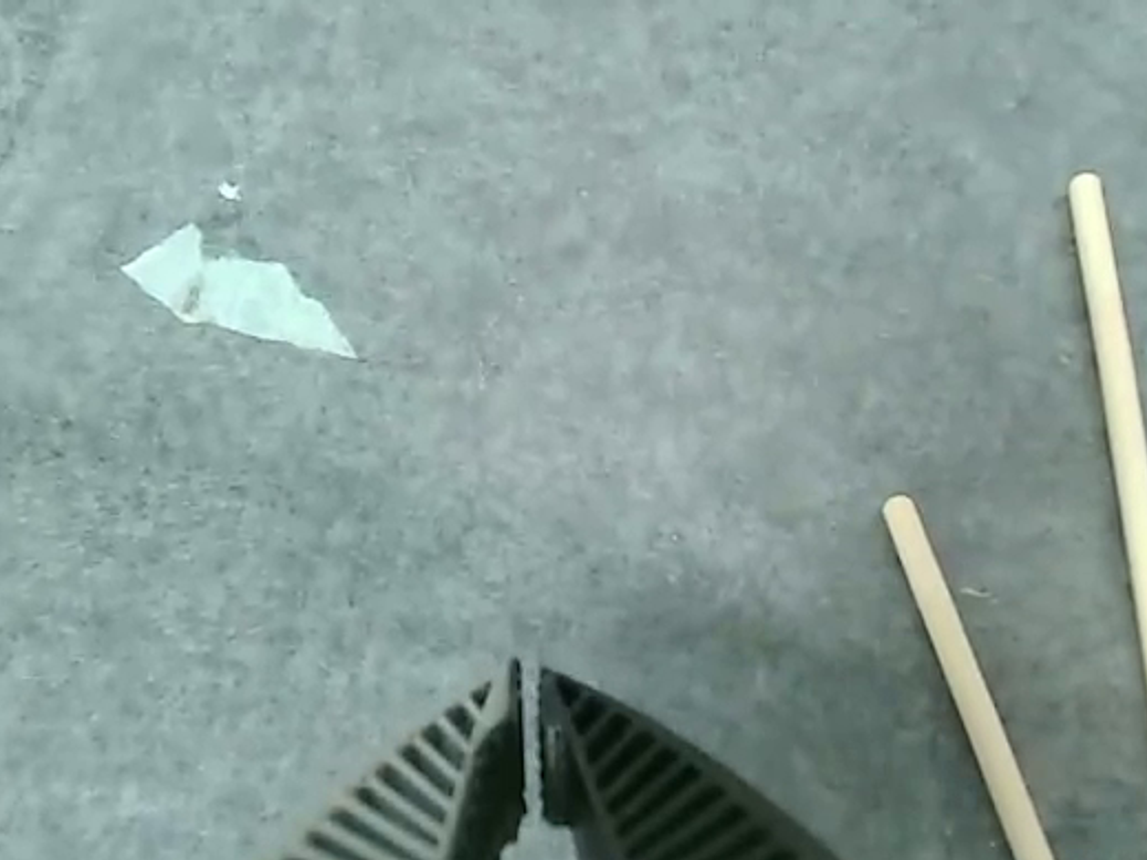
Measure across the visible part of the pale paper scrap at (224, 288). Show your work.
Physical size ≈ 3.7 cm
Opposite edges: (142, 252), (352, 346)
Size in the image = sqrt((352 - 142)^2 + (346 - 252)^2) = 230 px
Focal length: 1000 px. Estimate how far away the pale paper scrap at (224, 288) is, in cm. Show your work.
Distance from the camera = focal length * physical size / size in the image = 1000 * 3.7 / 230 = 16.1 cm
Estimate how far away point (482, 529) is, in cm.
15.9
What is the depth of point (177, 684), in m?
0.15
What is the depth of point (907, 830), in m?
0.15
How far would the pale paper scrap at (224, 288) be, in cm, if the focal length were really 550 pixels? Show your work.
Distance from the camera = focal length * physical size / size in the image = 550 * 3.7 / 230 = 8.8 cm
